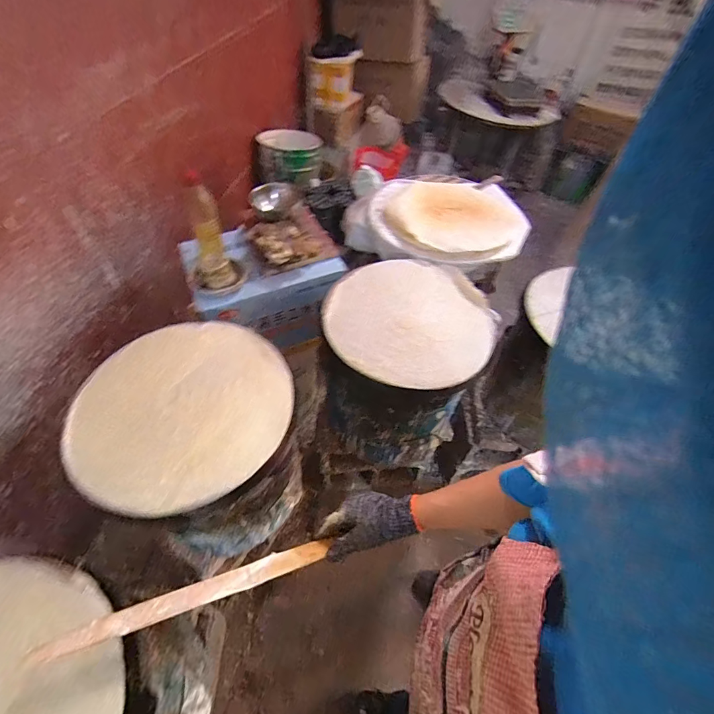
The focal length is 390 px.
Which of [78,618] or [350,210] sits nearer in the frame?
[78,618]

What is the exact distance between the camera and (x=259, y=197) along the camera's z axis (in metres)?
1.133

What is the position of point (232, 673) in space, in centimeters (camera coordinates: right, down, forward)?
(-35.0, 88.8, 109.1)

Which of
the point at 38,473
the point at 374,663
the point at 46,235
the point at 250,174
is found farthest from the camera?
the point at 250,174

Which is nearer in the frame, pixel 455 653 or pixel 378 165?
pixel 455 653

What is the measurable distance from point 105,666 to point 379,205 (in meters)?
1.197

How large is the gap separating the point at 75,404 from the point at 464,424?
3.340ft

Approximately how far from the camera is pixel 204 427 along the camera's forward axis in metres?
0.664

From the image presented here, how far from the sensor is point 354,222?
128.2 cm

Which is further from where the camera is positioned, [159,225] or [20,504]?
[159,225]

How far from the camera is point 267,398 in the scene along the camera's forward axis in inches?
27.70

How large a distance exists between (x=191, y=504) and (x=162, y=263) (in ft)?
3.416

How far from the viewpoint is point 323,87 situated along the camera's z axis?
242.8cm

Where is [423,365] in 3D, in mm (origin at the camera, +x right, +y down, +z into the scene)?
(135, 17, 789)

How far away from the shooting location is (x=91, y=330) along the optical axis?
1110 millimetres

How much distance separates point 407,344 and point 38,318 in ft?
2.899

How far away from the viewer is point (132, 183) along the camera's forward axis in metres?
1.170

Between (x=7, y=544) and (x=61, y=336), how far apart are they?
508 millimetres

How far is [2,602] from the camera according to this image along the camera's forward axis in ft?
1.664

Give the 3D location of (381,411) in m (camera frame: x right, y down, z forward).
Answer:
(0.056, 0.123, 0.874)

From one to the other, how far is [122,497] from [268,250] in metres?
0.646

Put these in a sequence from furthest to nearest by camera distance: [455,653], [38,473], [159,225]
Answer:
1. [159,225]
2. [38,473]
3. [455,653]

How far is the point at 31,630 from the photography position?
19.22 inches
